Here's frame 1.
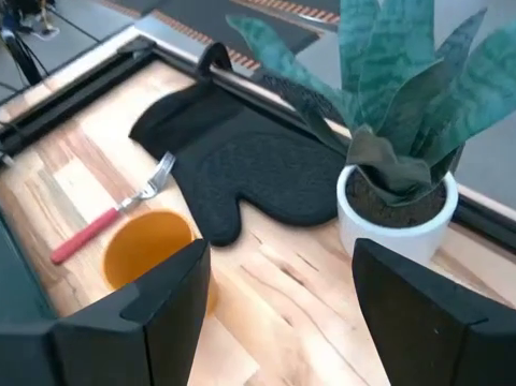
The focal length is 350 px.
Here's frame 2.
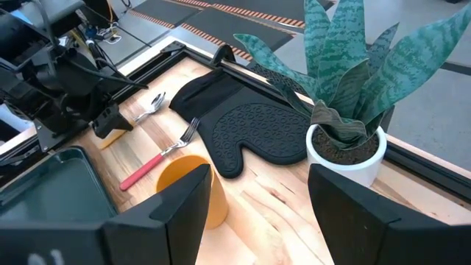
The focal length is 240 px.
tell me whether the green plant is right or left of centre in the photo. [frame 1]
right

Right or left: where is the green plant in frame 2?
right

